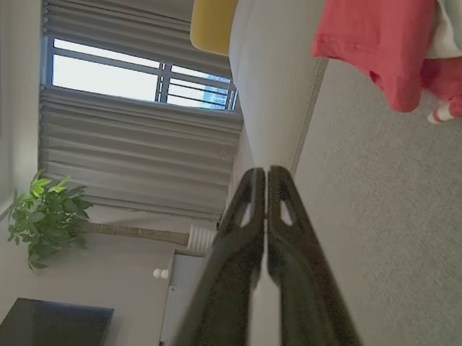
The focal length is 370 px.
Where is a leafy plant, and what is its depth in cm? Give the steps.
Pixel: (46, 214)
Edges: (42, 268), (53, 185)
Apparent span = √((53 − 42)² + (268 − 185)²) = 84 px
Real span ≈ 71.2 cm
Depth = focal length × real span ÷ apparent span = 370 × 71.2 ÷ 84 = 313.6 cm
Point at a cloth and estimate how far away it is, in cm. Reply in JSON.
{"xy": [372, 34], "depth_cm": 21.6}
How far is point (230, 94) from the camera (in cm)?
390.2
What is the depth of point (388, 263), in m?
0.218
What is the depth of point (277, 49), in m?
0.761
